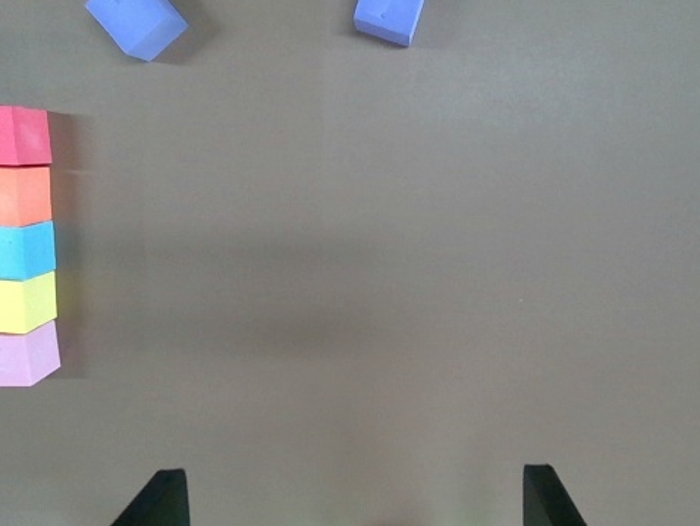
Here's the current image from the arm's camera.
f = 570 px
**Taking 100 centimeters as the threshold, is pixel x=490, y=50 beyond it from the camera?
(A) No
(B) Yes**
(A) No

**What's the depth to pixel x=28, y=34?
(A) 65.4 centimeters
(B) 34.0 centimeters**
(A) 65.4 centimeters

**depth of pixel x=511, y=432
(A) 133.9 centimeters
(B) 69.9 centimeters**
(B) 69.9 centimeters

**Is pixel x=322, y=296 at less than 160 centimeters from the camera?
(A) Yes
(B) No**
(A) Yes

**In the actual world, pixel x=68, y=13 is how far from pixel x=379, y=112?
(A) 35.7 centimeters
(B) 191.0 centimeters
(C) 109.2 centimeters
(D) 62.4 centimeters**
(A) 35.7 centimeters

